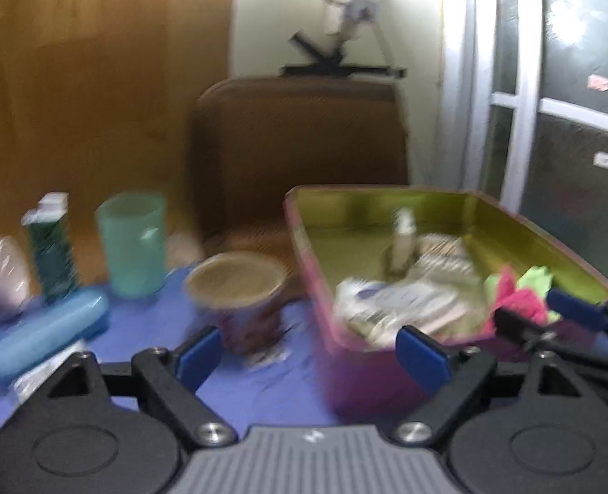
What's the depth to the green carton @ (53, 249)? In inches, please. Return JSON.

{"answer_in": 10.8}

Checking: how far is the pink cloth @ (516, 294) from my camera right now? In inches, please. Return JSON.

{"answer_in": 10.1}

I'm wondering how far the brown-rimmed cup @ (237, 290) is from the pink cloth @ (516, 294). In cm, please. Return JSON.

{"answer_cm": 24.2}

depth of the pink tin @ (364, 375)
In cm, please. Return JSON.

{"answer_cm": 19.5}

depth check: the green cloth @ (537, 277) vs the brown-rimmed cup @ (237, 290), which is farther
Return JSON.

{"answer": "green cloth"}

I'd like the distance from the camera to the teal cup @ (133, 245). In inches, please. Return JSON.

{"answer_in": 12.7}

